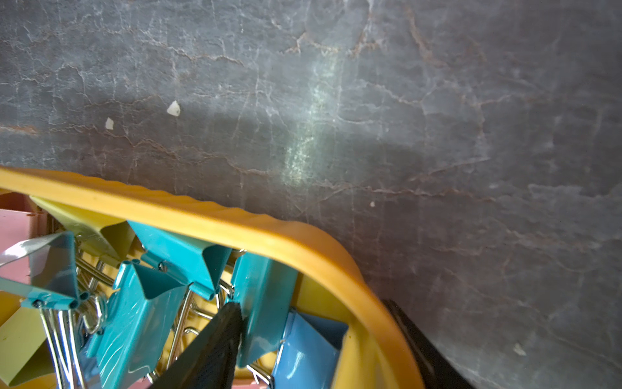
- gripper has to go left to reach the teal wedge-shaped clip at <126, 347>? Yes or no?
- yes
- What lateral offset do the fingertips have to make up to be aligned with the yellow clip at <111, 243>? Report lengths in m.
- left by 0.112 meters
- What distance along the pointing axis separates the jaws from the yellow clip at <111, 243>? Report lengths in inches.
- about 1.4 inches
